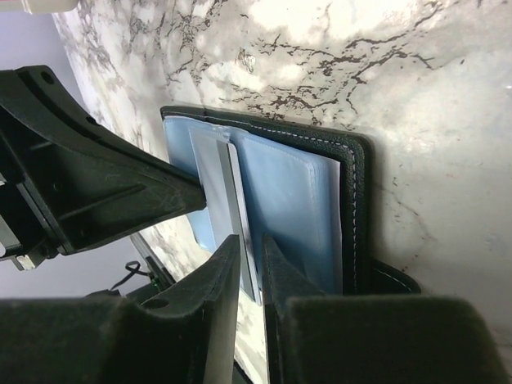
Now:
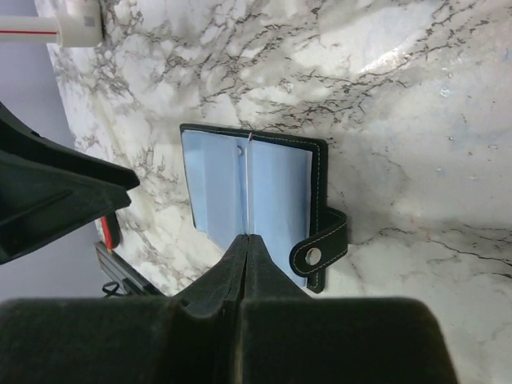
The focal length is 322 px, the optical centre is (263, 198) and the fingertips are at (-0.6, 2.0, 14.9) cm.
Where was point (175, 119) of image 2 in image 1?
[150, 101]
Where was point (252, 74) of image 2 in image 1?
[208, 43]
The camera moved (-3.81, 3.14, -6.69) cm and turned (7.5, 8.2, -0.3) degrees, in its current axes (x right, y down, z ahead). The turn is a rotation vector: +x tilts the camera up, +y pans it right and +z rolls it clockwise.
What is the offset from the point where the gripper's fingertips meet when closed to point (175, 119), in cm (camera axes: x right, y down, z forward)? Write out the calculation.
In image 1: (150, 101)
Lens distortion: small
Corrected for the turn = (150, 101) rotated by (-7.5, -8.2, 0.3) degrees = (100, 140)
Shift in x = 100 - 175 = -75 px
Pixels from centre = 100 - 263 = -163 px
Depth = (focal length × move right - pixels from centre × move ahead) / shift = (322 × (-3.81) - (-163) × (-6.69)) / (-75) = (-1226.82 - 1090.47) / (-75) = -2317.29 / (-75) = 30.9 cm
Right of the camera = (x - centre x) × depth / focal length = (175 - 263) × 30.9 / 322 = -8.4 cm
Down from the camera = (y - centre y) × depth / focal length = (119 - 198) × 30.9 / 322 = -7.6 cm
From the fingertips = (right, down, depth) - fingertips = (-8.4, -7.6, 30.9) - (-0.6, 2.0, 14.9) = (-7.8, -9.6, 16.0) cm
Between the fingers? no
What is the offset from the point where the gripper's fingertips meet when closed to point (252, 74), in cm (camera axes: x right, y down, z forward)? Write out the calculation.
In image 1: (208, 43)
Lens distortion: small
Corrected for the turn = (208, 43) rotated by (-7.5, -8.2, 0.3) degrees = (164, 87)
Shift in x = 164 - 252 = -88 px
Pixels from centre = 164 - 263 = -99 px
Depth = (focal length × move right - pixels from centre × move ahead) / shift = (322 × (-3.81) - (-99) × (-6.69)) / (-88) = (-1226.82 - 662.31) / (-88) = -1889.13 / (-88) = 21.5 cm
Right of the camera = (x - centre x) × depth / focal length = (252 - 263) × 21.5 / 322 = -0.7 cm
Down from the camera = (y - centre y) × depth / focal length = (74 - 198) × 21.5 / 322 = -8.3 cm
From the fingertips = (right, down, depth) - fingertips = (-0.7, -8.3, 21.5) - (-0.6, 2.0, 14.9) = (-0.1, -10.3, 6.6) cm
Between the fingers? no
